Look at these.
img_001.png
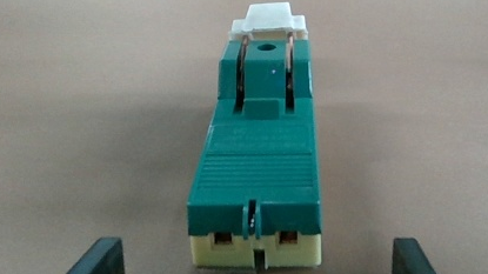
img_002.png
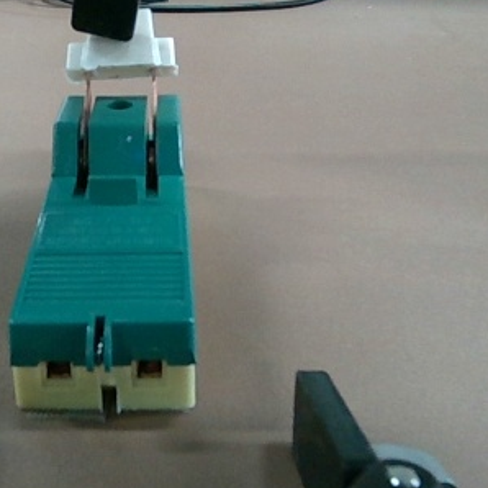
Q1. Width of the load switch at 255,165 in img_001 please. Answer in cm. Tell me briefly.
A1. For the load switch at 255,165 in img_001, the width is 4.1cm.

